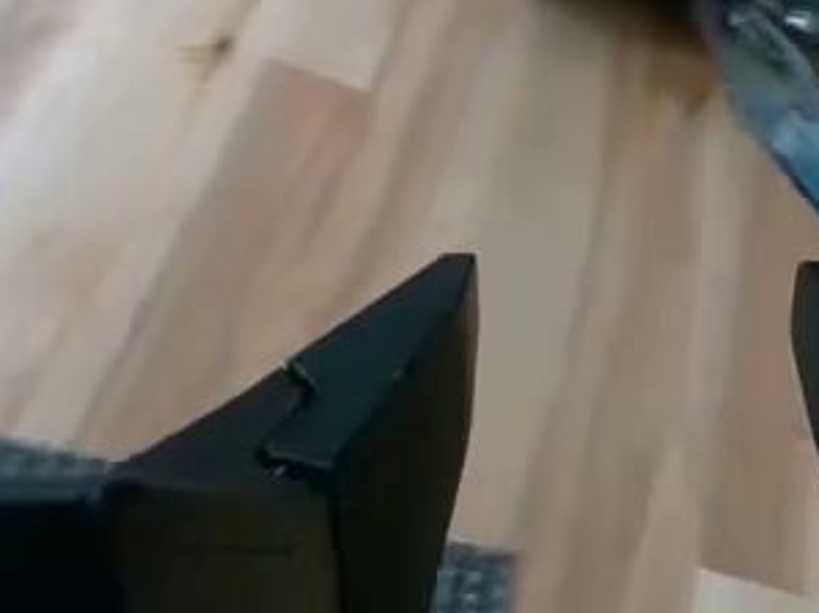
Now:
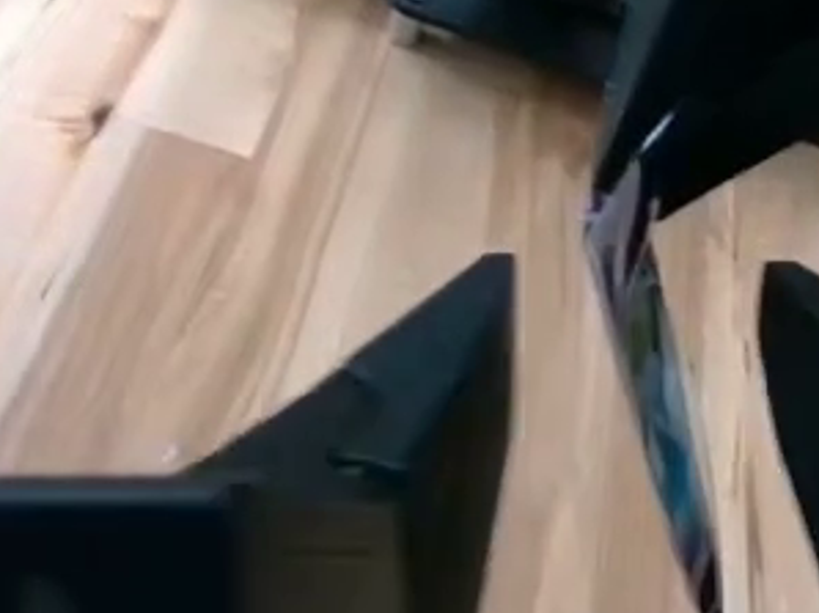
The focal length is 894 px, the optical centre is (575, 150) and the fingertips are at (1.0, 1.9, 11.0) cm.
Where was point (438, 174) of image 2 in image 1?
[552, 113]
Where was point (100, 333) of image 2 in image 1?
[221, 256]
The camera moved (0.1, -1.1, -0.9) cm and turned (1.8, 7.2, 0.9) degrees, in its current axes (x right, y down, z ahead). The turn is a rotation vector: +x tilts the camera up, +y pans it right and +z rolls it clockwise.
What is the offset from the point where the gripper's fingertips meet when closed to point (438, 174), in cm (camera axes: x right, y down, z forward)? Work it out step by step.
Match in image 1: (552, 113)
Lens distortion: small
With the camera's turn undone = (552, 113) rotated by (-1.8, -7.2, -0.9) degrees = (438, 142)
Disparity in y = 142 - 174 = -32 px
Pixels from centre = 142 - 150 = -8 px
Depth = (focal length × move down - pixels from centre × move ahead) / disparity = (894 × (-1.1) - (-8) × (-0.9)) / (-32) = (-983.4 - 7.2) / (-32) = -990.6 / (-32) = 31.0 cm
Right of the camera = (x - centre x) × depth / focal length = (438 - 575) × 31.0 / 894 = -4.8 cm
Down from the camera = (y - centre y) × depth / focal length = (174 - 150) × 31.0 / 894 = 0.8 cm
From the fingertips = (right, down, depth) - fingertips = (-4.8, 0.8, 31.0) - (1.0, 1.9, 11.0) = (-5.8, -1.1, 20.0) cm
Would the fingertips close on that exact spot? no
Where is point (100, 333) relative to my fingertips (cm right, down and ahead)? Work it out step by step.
Match in image 1: (221, 256)
Lens distortion: small
With the camera's turn undone = (221, 256) rotated by (-1.8, -7.2, -0.9) degrees = (84, 299)
Disparity in y = 299 - 333 = -34 px
Pixels from centre = 299 - 150 = 149 px
Depth = (focal length × move down - pixels from centre × move ahead) / disparity = (894 × (-1.1) - 149 × (-0.9)) / (-34) = (-983.4 - (-134.1)) / (-34) = -849.3 / (-34) = 25.0 cm
Right of the camera = (x - centre x) × depth / focal length = (100 - 575) × 25.0 / 894 = -13.3 cm
Down from the camera = (y - centre y) × depth / focal length = (333 - 150) × 25.0 / 894 = 5.1 cm
From the fingertips = (right, down, depth) - fingertips = (-13.3, 5.1, 25.0) - (1.0, 1.9, 11.0) = (-14.3, 3.2, 14.0) cm
Would the fingertips close on that exact spot? no
